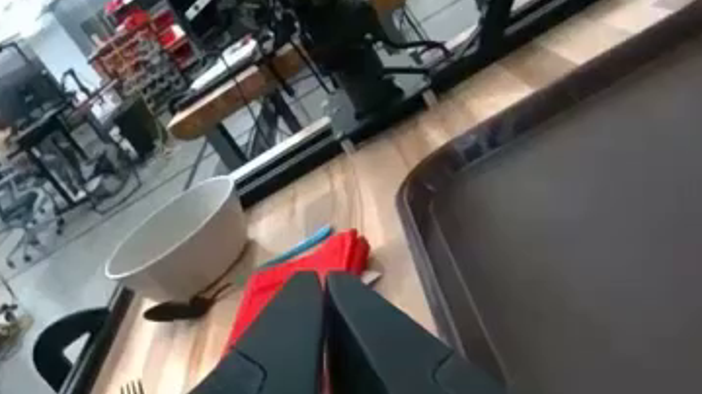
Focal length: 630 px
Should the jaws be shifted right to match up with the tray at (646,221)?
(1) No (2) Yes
(2)
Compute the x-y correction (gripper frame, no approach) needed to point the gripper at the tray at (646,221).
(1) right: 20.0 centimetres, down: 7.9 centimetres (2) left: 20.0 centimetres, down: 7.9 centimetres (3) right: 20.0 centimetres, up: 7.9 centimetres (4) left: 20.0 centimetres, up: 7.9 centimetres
(1)
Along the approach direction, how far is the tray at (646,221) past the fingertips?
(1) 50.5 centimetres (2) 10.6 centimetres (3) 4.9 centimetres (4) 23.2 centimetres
(4)
